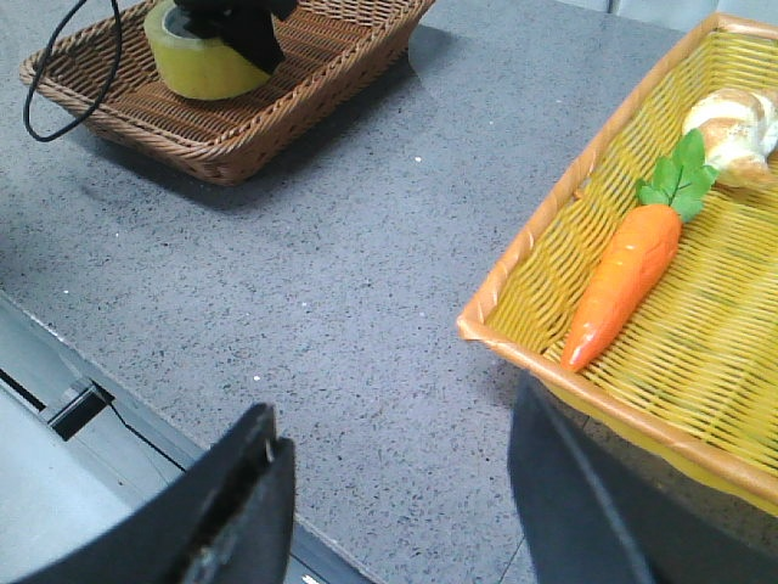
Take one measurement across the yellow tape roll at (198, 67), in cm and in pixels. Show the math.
Real size ≈ 9.8 cm
Edges: (143, 23), (236, 94)
Size in pixels = sqrt((236 - 143)^2 + (94 - 23)^2) = 117 px
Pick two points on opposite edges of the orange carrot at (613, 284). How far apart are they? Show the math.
Real size ≈ 3.0 cm
Edges: (595, 273), (639, 300)
Size in pixels = sqrt((639 - 595)^2 + (300 - 273)^2) = 52 px
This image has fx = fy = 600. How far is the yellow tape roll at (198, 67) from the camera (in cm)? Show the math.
Depth = focal length * real size / size in pixels = 600 * 9.8 / 117 = 50.3 cm
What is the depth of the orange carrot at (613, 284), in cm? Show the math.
Depth = focal length * real size / size in pixels = 600 * 3.0 / 52 = 34.6 cm
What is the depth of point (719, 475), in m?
0.253
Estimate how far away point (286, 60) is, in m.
0.604
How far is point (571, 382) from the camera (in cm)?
27.7
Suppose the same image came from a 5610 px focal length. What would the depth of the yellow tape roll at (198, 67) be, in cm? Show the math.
Depth = focal length * real size / size in pixels = 5610 * 9.8 / 117 = 469.9 cm
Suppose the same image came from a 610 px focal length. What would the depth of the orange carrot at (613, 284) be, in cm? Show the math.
Depth = focal length * real size / size in pixels = 610 * 3.0 / 52 = 35.2 cm
